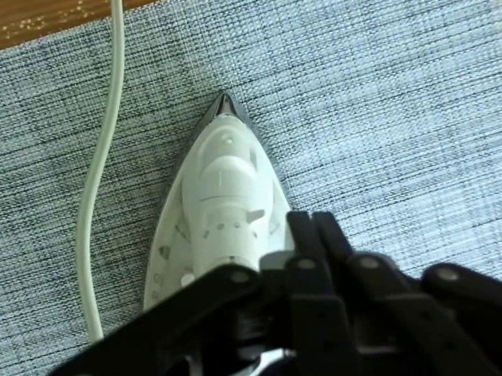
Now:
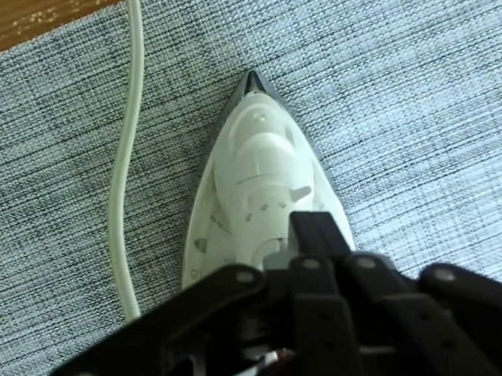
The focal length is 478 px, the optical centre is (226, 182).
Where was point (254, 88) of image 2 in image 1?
[225, 110]
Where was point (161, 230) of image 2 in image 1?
[129, 233]
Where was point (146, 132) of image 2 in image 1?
[122, 141]
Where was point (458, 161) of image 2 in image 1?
[408, 190]
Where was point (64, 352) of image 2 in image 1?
[30, 341]
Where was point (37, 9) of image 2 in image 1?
[27, 16]
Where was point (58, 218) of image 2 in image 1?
[33, 215]
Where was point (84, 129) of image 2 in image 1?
[63, 133]
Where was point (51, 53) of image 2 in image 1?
[37, 59]
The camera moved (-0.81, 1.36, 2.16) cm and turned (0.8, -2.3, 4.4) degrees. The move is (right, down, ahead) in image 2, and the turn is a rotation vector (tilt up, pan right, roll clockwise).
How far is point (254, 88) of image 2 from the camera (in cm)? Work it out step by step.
Match in image 1: (225, 110)
Lens distortion: small
Corrected for the turn = (225, 110) rotated by (-0.8, 2.3, -4.4) degrees = (239, 116)
Shift in y = 116 - 88 = 28 px
Pixels from centre = 116 - 182 = -66 px
Depth = (focal length * move down - pixels from centre * move ahead) / shift = (478 * 1.36 - (-66) * 2.16) / 28 = (650.08 - (-142.56)) / 28 = 792.64 / 28 = 28.3 cm
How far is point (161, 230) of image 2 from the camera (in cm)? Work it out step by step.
Match in image 1: (129, 233)
Lens distortion: small
Corrected for the turn = (129, 233) rotated by (-0.8, 2.3, -4.4) degrees = (153, 246)
Shift in y = 246 - 230 = 16 px
Pixels from centre = 246 - 182 = 64 px
Depth = (focal length * move down - pixels from centre * move ahead) / shift = (478 * 1.36 - 64 * 2.16) / 16 = (650.08 - 138.24) / 16 = 511.84 / 16 = 32.0 cm
